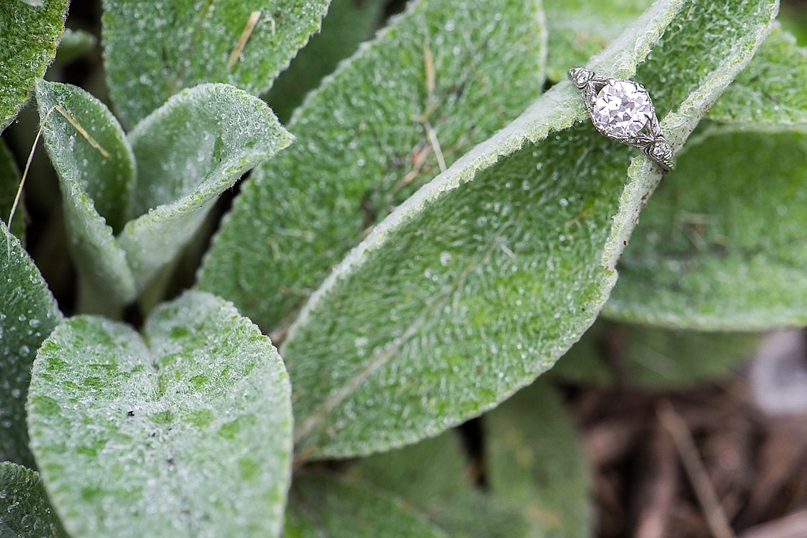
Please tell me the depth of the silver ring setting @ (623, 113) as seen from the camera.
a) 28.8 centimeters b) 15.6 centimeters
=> b)
